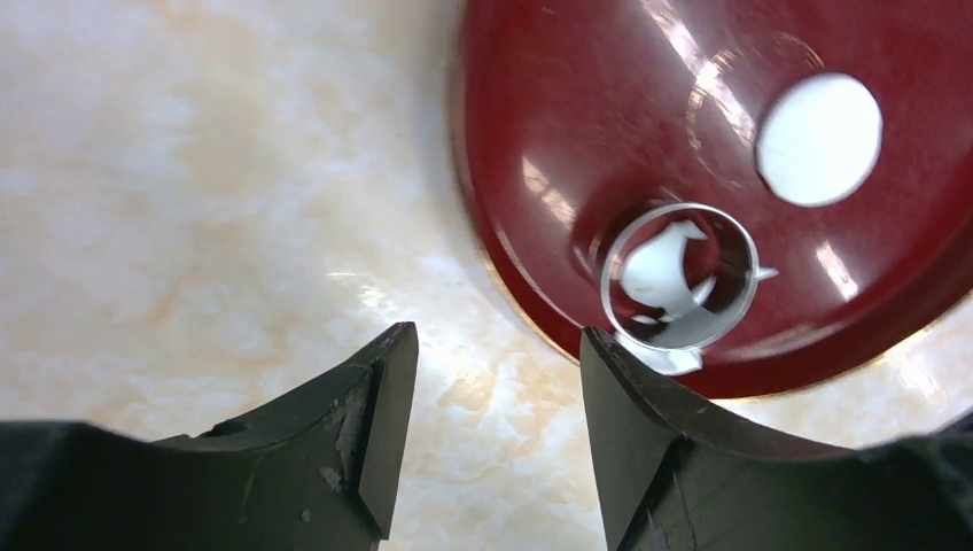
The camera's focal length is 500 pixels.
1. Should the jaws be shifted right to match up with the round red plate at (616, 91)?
Yes.
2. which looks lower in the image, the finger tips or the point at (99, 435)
The point at (99, 435).
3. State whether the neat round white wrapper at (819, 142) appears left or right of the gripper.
right
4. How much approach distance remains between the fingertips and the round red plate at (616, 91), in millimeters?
134
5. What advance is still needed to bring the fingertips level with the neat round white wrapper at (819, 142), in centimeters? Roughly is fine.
13
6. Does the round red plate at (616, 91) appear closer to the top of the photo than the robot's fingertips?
Yes.
